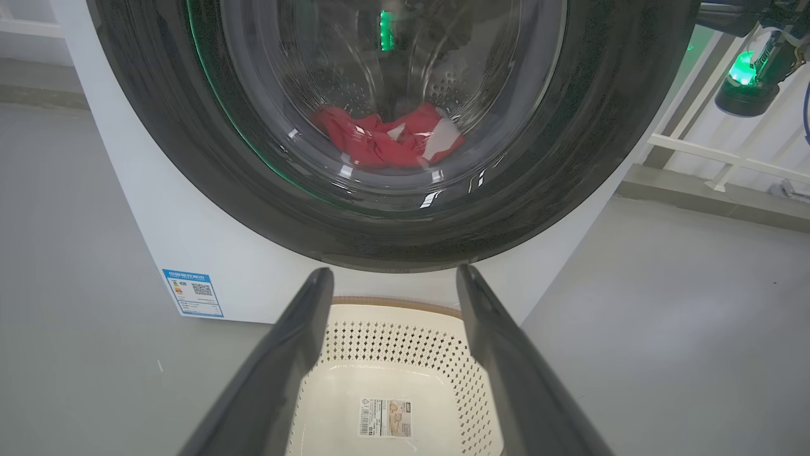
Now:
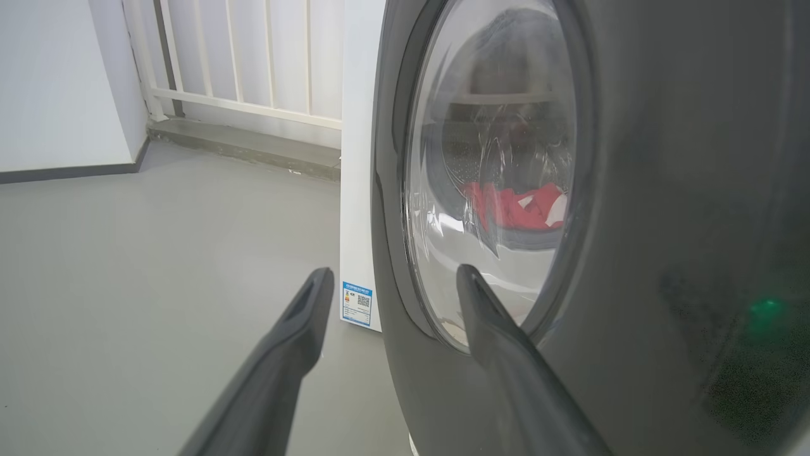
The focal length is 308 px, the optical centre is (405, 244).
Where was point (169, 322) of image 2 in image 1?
out of view
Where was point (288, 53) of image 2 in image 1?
out of view
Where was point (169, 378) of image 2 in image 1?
out of view
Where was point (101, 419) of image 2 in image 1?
out of view
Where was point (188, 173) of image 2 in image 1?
out of view
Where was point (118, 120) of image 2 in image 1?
out of view
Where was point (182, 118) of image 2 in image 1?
out of view
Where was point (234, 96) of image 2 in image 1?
out of view
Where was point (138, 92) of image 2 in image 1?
out of view
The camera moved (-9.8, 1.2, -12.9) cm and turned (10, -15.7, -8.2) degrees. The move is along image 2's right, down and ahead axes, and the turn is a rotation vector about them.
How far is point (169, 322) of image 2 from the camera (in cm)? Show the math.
In image 1: out of view, so can't triangulate
Estimated depth ≈ 66.1 cm
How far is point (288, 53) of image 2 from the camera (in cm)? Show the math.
In image 1: out of view, so can't triangulate
Estimated depth ≈ 104.0 cm
